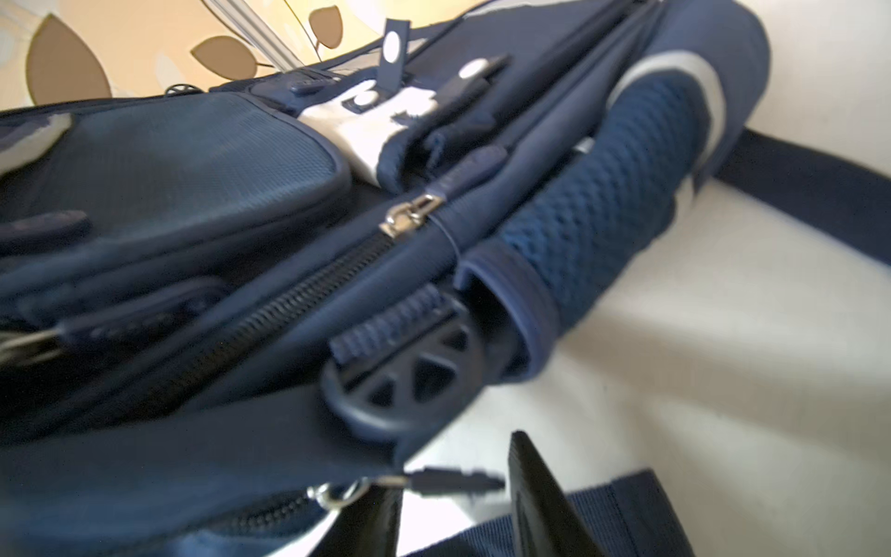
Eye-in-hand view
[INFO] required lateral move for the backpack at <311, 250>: Left.
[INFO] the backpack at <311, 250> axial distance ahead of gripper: 17mm.
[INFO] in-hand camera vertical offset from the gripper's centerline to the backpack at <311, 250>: Up by 55mm.
